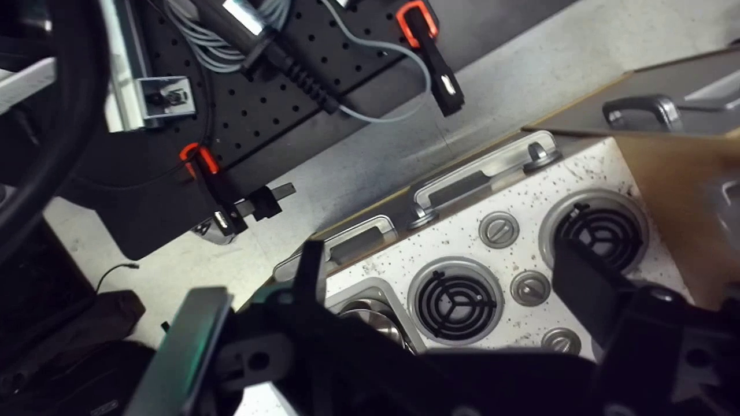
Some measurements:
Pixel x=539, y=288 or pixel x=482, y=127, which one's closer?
Pixel x=539, y=288 is nearer the lens.
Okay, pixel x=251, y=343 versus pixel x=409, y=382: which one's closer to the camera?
Pixel x=409, y=382 is nearer.
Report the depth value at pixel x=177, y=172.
Its depth is about 0.499 metres.
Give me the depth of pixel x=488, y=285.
0.591 metres.
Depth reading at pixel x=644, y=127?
0.550 metres from the camera.
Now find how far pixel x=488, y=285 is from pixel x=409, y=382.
Somewhere around 0.545 metres.
